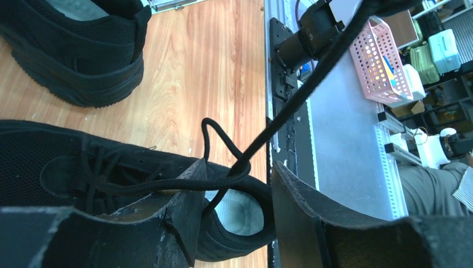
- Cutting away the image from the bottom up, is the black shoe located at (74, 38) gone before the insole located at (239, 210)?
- No
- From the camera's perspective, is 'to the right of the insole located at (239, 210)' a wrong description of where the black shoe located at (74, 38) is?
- Yes
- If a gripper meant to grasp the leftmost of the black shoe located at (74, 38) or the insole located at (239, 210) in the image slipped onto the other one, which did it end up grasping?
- The insole
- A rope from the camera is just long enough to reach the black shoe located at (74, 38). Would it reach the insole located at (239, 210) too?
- No
